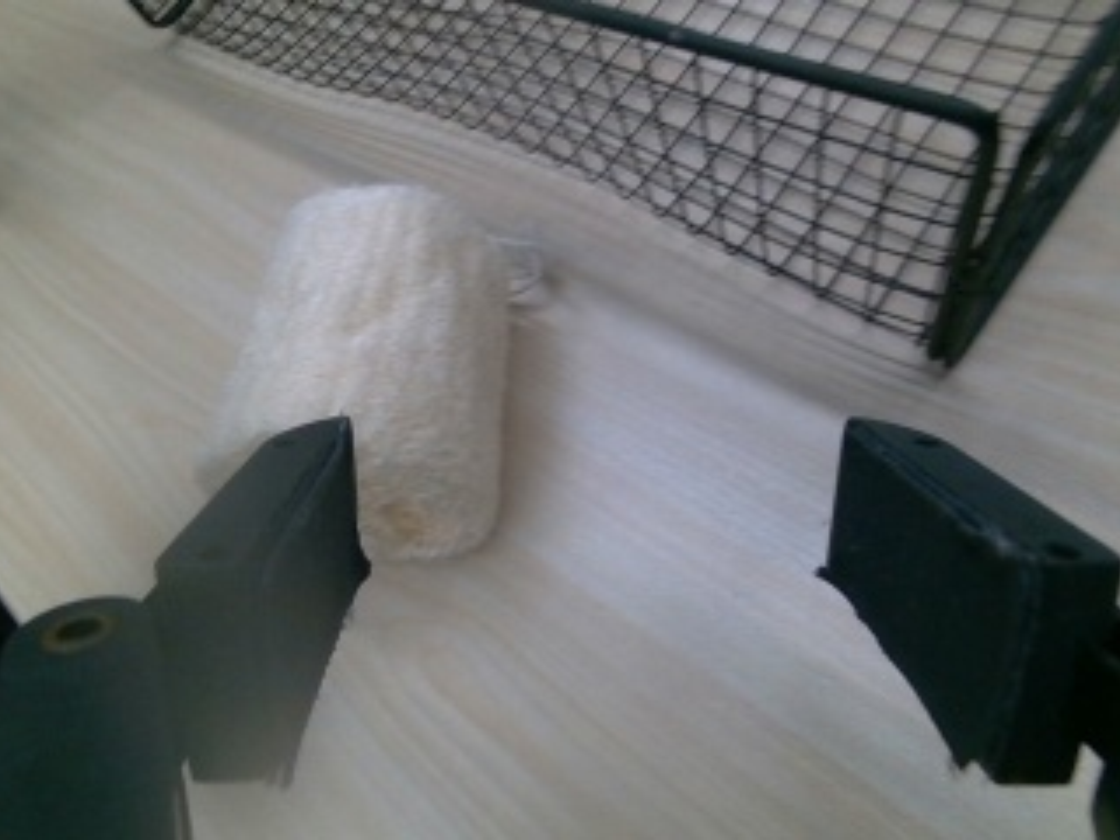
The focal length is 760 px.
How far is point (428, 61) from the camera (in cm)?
28.4
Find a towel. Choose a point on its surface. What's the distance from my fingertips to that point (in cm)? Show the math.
Where the fingertips would meet: pixel (587, 463), depth ~ 11.2 cm
Towel: pixel (386, 372), depth ~ 16.0 cm
Ahead = object depth - fingertip depth = 16.0 - 11.2 = 4.8 cm
Right of the fingertips ~ -3.8 cm
Down from the fingertips ~ -1.6 cm
Total distance = sqrt(ahead**2 + right**2 + down**2) = sqrt(4.8**2 + (-3.8)**2 + (-1.6)**2) = 6.3 cm
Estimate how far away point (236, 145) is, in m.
0.302
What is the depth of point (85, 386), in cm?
27.1
